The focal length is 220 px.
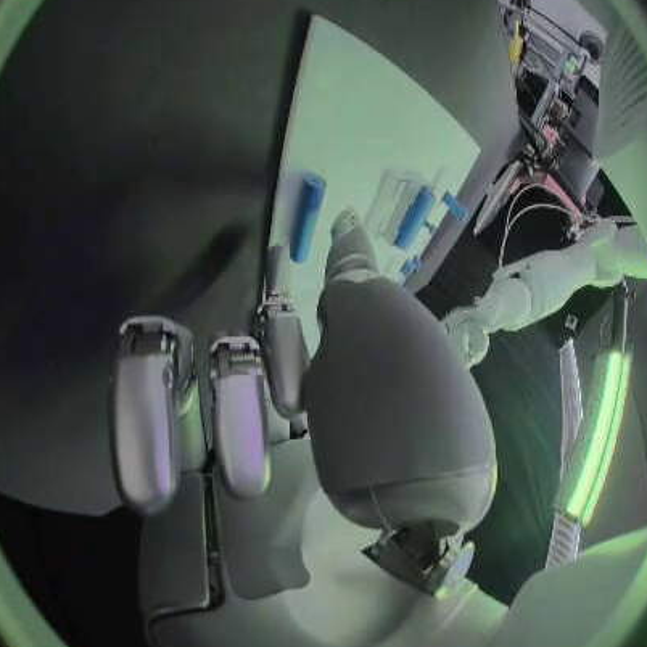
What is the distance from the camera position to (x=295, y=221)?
0.462ft

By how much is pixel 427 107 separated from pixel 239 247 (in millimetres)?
184

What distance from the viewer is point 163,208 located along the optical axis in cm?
7.9

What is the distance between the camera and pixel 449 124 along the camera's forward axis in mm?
174

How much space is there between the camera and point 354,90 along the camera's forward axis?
9.8 centimetres

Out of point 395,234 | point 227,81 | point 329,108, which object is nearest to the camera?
point 227,81

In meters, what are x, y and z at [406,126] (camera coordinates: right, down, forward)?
(0.069, -0.130, 0.142)

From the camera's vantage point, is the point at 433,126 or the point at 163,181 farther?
the point at 433,126

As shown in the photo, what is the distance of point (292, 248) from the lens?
146 millimetres

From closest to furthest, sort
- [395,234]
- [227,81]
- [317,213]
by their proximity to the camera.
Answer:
[227,81]
[317,213]
[395,234]

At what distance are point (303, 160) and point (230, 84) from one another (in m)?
0.057

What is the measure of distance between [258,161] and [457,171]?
1.058 feet

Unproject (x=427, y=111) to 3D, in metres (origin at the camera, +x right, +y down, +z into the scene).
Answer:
(0.093, -0.150, 0.142)

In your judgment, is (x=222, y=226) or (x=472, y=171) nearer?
(x=222, y=226)

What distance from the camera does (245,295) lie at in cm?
16.2

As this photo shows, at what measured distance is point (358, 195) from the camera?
0.168 metres

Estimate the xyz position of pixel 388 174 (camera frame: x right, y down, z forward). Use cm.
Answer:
(5.9, -10.7, 17.2)

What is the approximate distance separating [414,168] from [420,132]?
3.5 centimetres

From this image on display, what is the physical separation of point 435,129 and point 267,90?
180 millimetres

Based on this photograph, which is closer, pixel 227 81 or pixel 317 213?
pixel 227 81

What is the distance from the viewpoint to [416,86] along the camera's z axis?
11.7cm

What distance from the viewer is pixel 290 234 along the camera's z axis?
0.478 ft

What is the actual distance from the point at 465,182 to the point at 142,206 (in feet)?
1.562
